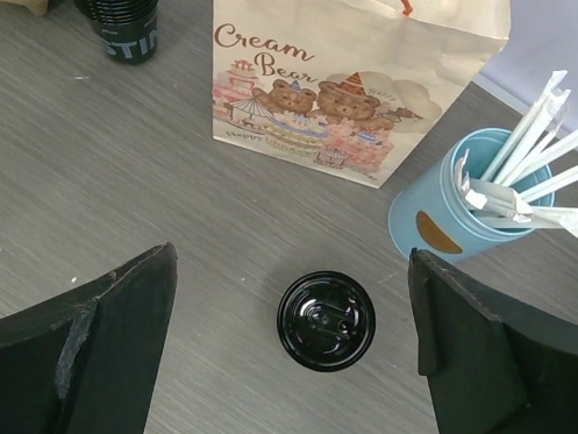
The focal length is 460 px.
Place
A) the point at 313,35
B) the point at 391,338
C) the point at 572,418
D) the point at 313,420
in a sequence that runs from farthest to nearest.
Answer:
the point at 391,338, the point at 313,420, the point at 313,35, the point at 572,418

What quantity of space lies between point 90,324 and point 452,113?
1.985ft

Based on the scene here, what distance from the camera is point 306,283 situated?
426mm

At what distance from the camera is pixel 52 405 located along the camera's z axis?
77 millimetres

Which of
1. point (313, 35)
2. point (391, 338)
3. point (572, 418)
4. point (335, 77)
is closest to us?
point (572, 418)

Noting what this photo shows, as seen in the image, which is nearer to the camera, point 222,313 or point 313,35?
point 313,35

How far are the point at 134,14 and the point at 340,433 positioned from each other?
1.569 ft

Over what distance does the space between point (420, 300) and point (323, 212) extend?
405 millimetres

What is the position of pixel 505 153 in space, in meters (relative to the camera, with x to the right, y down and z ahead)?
(0.211, -0.062, 0.436)

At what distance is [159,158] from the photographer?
526 millimetres

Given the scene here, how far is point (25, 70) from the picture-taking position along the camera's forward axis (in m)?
0.53

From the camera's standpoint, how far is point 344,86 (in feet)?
1.28

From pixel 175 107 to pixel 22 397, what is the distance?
0.51m

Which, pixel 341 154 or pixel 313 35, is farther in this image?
pixel 341 154

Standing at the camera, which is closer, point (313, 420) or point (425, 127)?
point (425, 127)

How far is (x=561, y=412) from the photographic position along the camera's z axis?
0.06m

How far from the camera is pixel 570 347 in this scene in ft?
0.22

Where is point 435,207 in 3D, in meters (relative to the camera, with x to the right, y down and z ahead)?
(0.140, -0.009, 0.433)

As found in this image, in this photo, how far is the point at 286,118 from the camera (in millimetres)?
464

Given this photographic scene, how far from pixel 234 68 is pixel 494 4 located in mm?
221

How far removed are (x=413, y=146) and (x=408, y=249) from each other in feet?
0.41

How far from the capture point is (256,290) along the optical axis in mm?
500

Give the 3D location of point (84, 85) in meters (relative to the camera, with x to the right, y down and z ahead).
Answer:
(-0.242, -0.156, 0.538)
